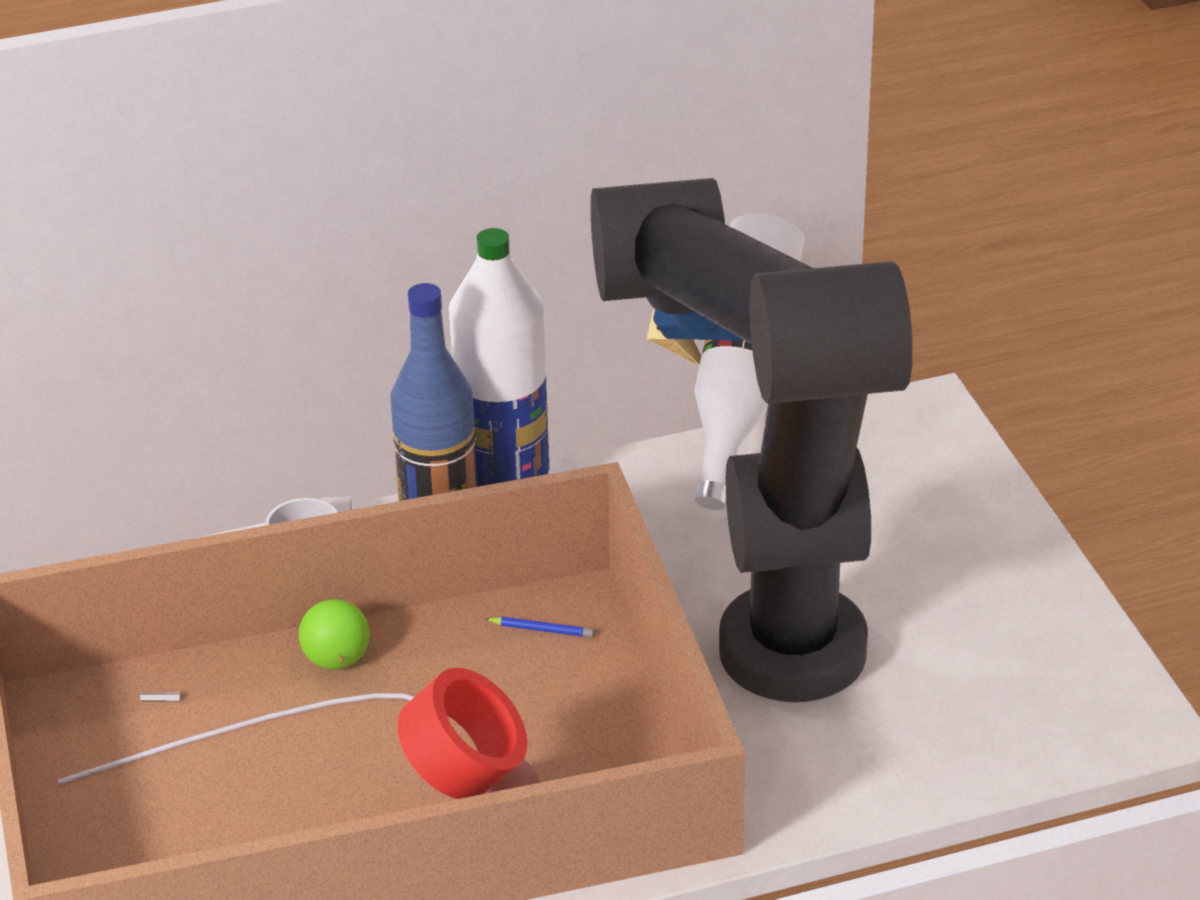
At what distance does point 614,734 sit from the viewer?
2556 millimetres

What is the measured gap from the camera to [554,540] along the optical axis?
2693 mm

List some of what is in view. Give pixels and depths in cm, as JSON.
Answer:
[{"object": "pen", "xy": [543, 626], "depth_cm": 265.8}]

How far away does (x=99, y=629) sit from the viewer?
2.62 meters

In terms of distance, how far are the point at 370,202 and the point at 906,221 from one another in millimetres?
1705

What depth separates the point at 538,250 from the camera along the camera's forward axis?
305.5 cm

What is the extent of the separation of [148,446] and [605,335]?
0.51 m

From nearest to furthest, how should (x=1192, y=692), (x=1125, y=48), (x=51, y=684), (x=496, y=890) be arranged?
(x=496, y=890) < (x=51, y=684) < (x=1192, y=692) < (x=1125, y=48)

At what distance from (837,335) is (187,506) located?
3.586 ft

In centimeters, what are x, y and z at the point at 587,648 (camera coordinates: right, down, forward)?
(-1.2, 18.3, 264.5)

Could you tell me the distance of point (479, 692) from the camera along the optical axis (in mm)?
2405

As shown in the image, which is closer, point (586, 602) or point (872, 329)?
point (872, 329)

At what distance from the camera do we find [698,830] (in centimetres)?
241.0

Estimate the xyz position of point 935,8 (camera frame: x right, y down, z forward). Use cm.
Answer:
(58.5, -77.0, 501.2)

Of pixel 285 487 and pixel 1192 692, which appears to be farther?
pixel 1192 692

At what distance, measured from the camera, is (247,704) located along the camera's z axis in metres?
2.60

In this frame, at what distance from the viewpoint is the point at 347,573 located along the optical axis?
8.698 ft

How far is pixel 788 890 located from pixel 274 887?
1.20 meters
